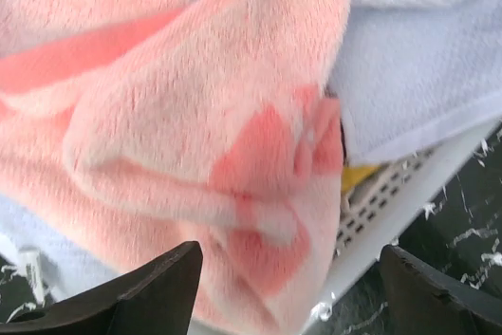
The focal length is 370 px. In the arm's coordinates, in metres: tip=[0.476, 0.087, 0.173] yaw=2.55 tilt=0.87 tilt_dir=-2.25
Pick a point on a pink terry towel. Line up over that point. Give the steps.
Pink terry towel: pixel (162, 119)
Going straight down, the gripper lands at: (285, 249)
Offset right in the picture ~ -0.052 m
Offset up in the picture ~ 0.054 m
Picture right, in the arm's axes = (cos(yaw), sin(yaw)) = (cos(2.55), sin(2.55)) = (-0.830, 0.558)
Picture up, in the arm's axes = (-sin(yaw), cos(yaw)) = (-0.558, -0.830)
Move = offset right * picture right + offset up * picture up = -0.052 * (-0.830, 0.558) + 0.054 * (-0.558, -0.830) = (0.013, -0.074) m
Goal = tip + move = (0.476, 0.087) + (0.013, -0.074) = (0.489, 0.013) m
Length of the move = sqrt(0.013**2 + (-0.074)**2) = 0.075 m
Lined up to begin with (within 0.02 m)? 0.075 >= 0.02, so no
